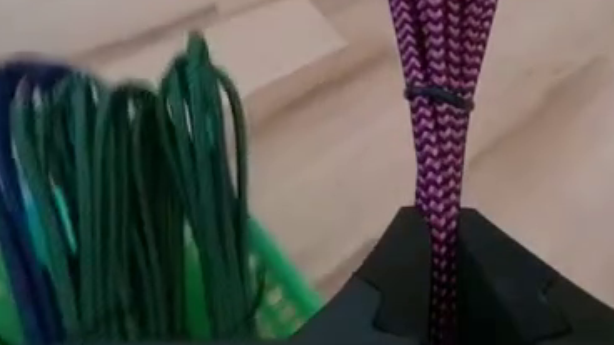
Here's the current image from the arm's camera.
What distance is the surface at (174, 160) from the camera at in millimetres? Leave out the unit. 164
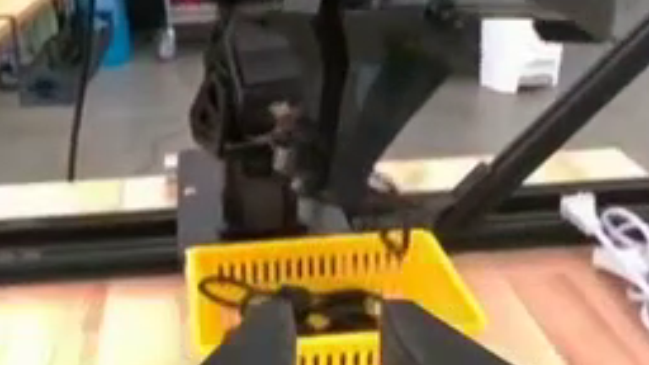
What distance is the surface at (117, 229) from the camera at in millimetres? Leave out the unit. 628
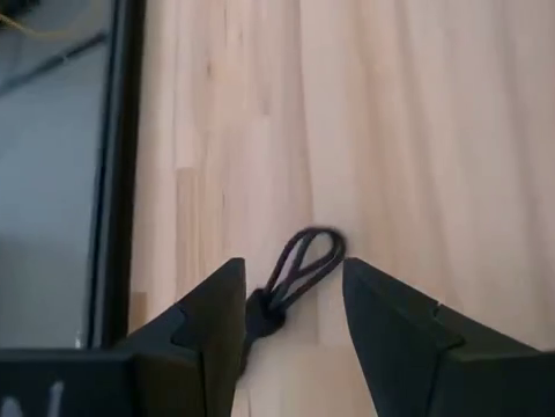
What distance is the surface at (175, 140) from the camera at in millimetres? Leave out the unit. 245
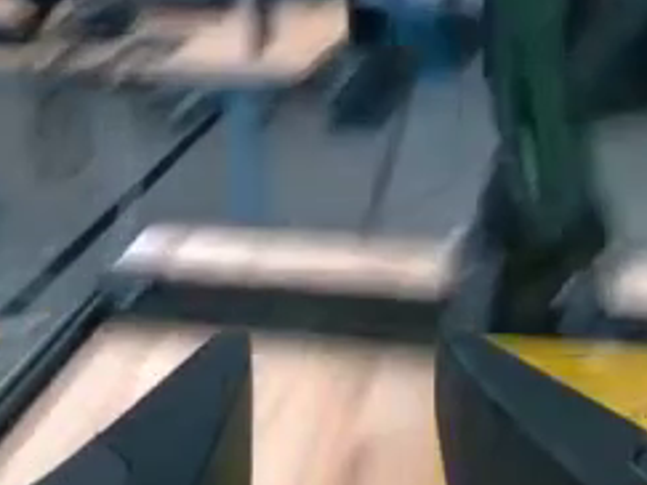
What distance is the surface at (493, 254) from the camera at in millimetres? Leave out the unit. 675
